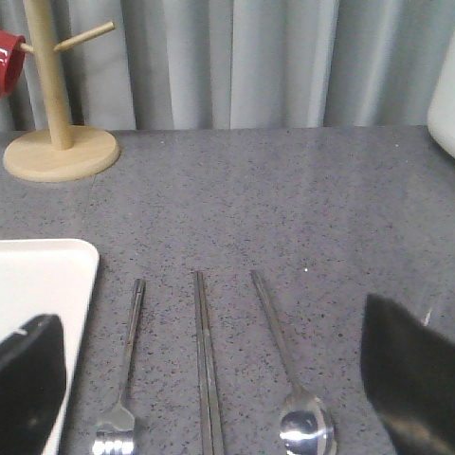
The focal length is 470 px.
Input: If the image were mistakenly rotated 180 degrees, which side of centre would the fork located at (x=114, y=440) land on, left or right?
Output: Right
Input: If the camera image were flipped horizontally, on which side of the spoon located at (x=306, y=421) would the fork located at (x=114, y=440) appear, left or right?
Output: Right
Input: Would telling the robot to swing its gripper rightward in the camera frame send it toward it or away from it, with respect to the spoon located at (x=306, y=421)?
Output: Toward it
